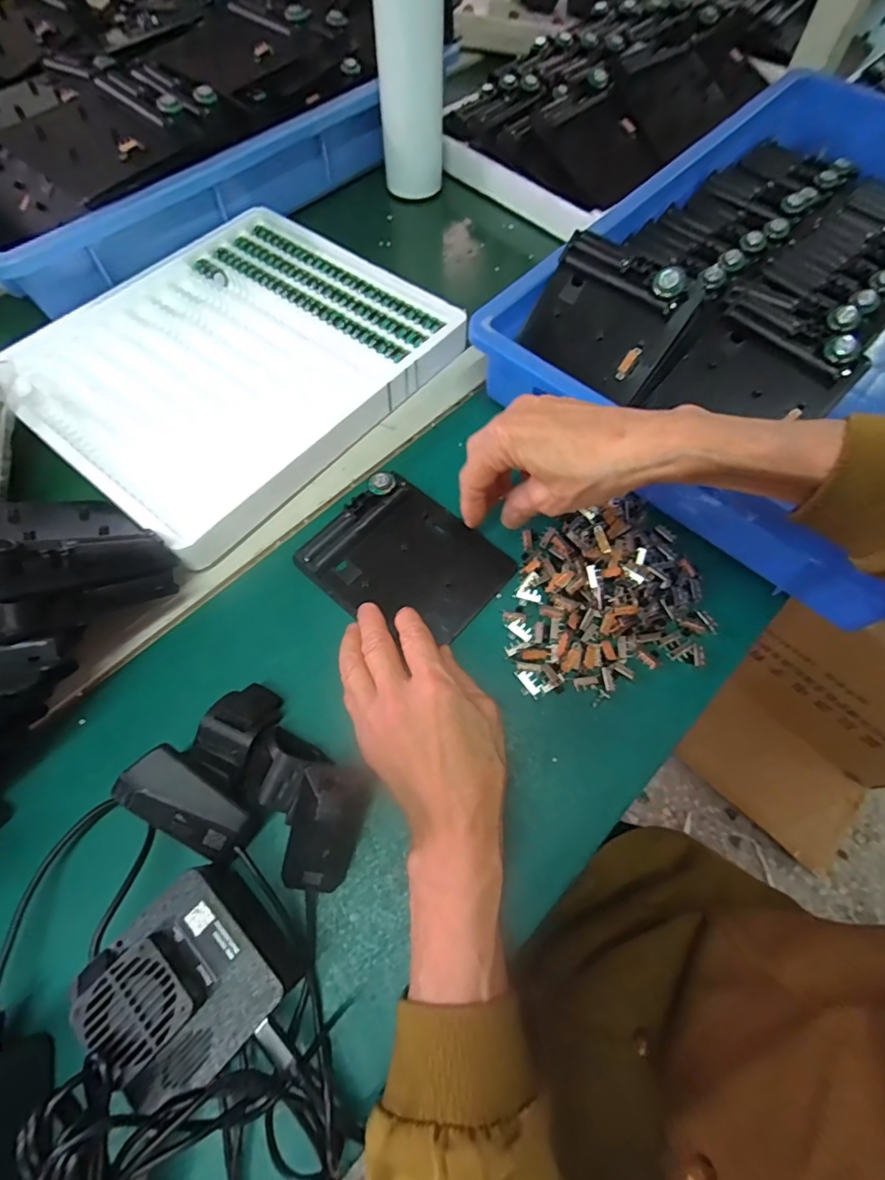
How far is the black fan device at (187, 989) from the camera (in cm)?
24.4
